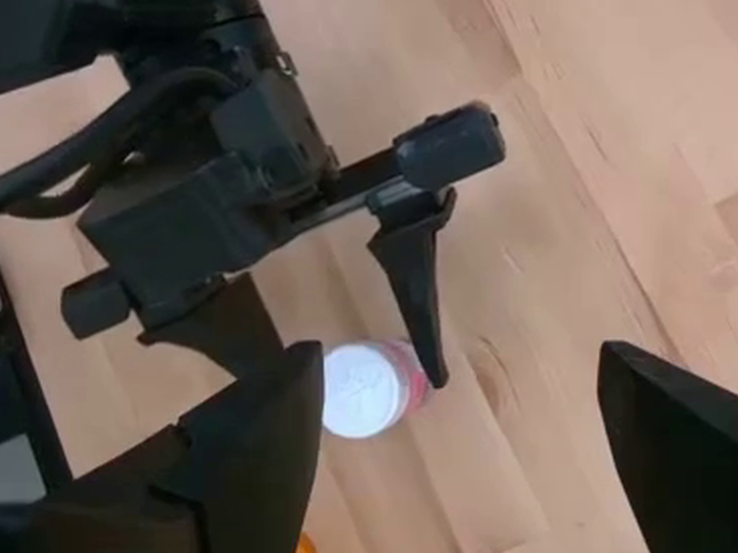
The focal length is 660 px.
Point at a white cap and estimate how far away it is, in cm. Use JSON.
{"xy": [364, 401], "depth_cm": 26.5}
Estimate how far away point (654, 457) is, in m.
0.087
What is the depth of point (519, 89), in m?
0.339
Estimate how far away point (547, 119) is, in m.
0.334
